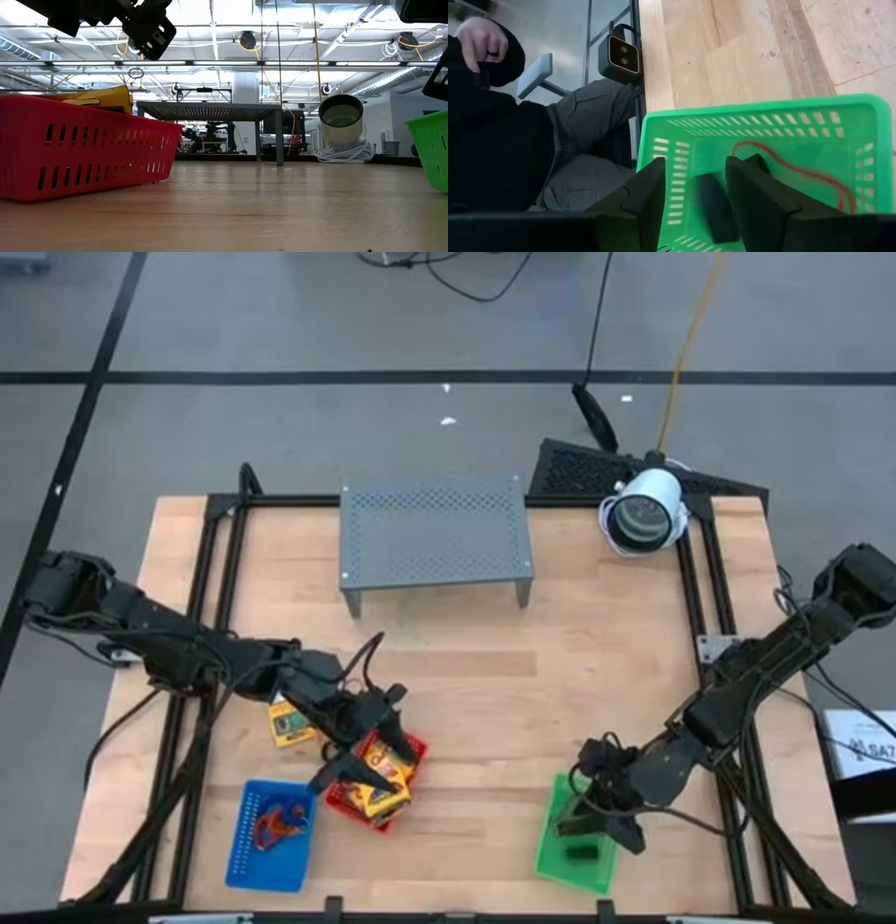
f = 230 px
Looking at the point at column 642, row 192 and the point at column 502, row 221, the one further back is the point at column 642, row 192.
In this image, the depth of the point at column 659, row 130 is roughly 7.7 inches.
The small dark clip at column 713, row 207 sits 7.6 inches from the camera.
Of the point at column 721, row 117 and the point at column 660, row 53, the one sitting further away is the point at column 660, row 53.
